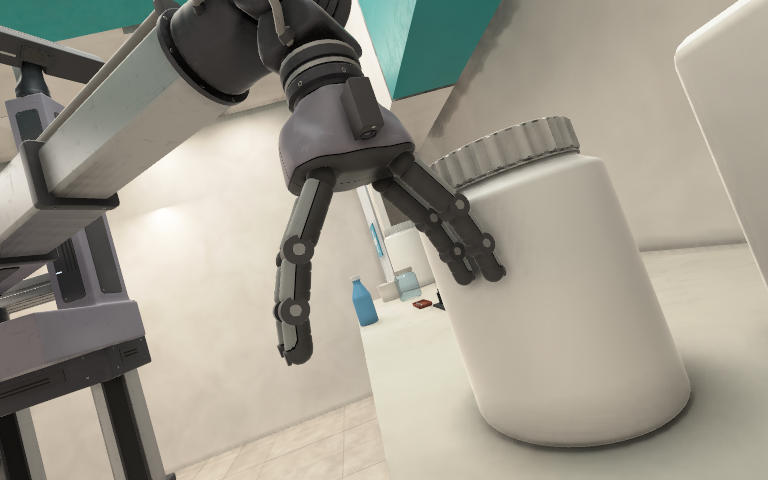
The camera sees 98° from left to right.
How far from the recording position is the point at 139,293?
9.614 ft

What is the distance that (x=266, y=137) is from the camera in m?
3.193

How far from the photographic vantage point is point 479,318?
294 mm

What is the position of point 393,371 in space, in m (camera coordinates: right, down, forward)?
(0.017, 0.233, 0.595)

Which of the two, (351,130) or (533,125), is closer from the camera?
(351,130)

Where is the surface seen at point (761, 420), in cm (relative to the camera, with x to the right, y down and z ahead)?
(26.0, 12.4, 23.2)

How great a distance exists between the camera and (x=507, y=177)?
0.277 meters

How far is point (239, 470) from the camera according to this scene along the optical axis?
8.026 ft

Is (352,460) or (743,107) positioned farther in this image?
(352,460)

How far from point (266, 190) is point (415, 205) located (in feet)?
10.214

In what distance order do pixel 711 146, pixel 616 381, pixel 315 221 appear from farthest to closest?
pixel 711 146
pixel 616 381
pixel 315 221

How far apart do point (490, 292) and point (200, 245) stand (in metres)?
3.251

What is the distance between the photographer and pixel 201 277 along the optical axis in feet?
9.832

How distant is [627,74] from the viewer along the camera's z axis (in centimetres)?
78.7

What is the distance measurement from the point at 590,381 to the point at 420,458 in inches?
6.66

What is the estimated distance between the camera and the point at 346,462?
6.826 feet

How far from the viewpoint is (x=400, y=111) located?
147.6cm

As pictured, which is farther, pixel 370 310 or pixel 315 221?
pixel 370 310

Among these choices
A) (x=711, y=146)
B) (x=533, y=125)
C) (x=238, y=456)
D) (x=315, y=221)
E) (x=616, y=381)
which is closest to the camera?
(x=315, y=221)

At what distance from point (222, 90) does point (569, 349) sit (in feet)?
1.158

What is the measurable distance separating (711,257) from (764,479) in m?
0.619

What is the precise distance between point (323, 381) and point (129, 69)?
3.074 meters

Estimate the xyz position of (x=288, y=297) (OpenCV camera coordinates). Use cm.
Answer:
(-5.3, 3.2, 18.5)
